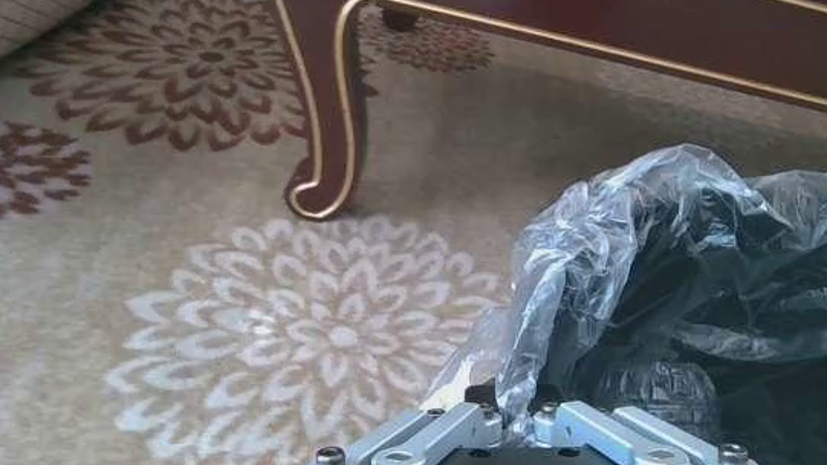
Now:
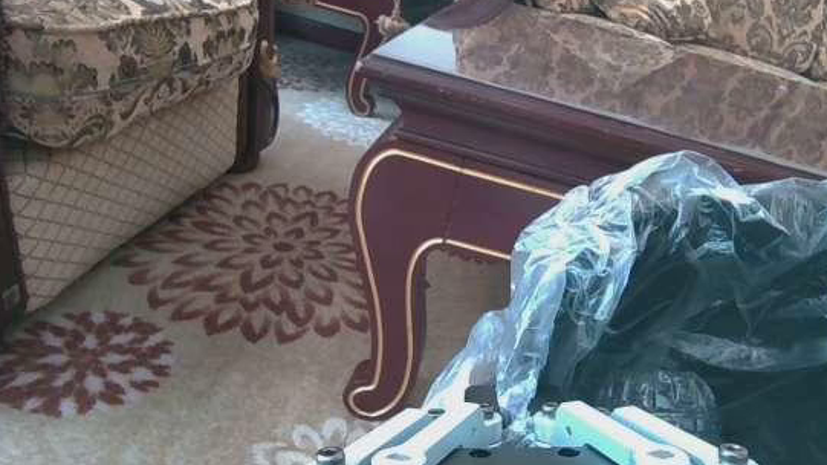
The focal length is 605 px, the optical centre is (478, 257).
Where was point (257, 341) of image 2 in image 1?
[187, 150]
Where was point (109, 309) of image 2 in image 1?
[11, 121]
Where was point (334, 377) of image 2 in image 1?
[275, 181]
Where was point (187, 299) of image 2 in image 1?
[103, 109]
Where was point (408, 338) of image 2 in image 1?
[347, 123]
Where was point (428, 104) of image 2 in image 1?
out of view
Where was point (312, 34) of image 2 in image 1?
out of view
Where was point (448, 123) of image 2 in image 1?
out of view
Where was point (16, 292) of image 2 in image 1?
out of view
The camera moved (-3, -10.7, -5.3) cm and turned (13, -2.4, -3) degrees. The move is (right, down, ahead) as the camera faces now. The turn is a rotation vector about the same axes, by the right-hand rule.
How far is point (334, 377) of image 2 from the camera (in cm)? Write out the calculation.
Match in image 1: (275, 181)
Lens distortion: small
Without the rotation = (275, 181) rotated by (-13, 2.4, 3) degrees = (304, 309)
Parallax in y = 309 - 377 = -68 px
Pixels from centre = 309 - 257 = 52 px
Depth = (focal length * move down - pixels from centre * move ahead) / parallax = (605 * (-10.7) - 52 * (-5.3)) / (-68) = (-6473.5 - (-275.6)) / (-68) = -6197.9 / (-68) = 91.1 cm
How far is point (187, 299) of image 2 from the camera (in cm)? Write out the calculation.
Match in image 1: (103, 109)
Lens distortion: small
Without the rotation = (103, 109) rotated by (-13, 2.4, 3) degrees = (152, 233)
Parallax in y = 233 - 299 = -66 px
Pixels from centre = 233 - 257 = -24 px
Depth = (focal length * move down - pixels from centre * move ahead) / parallax = (605 * (-10.7) - (-24) * (-5.3)) / (-66) = (-6473.5 - 127.2) / (-66) = -6600.7 / (-66) = 100.0 cm
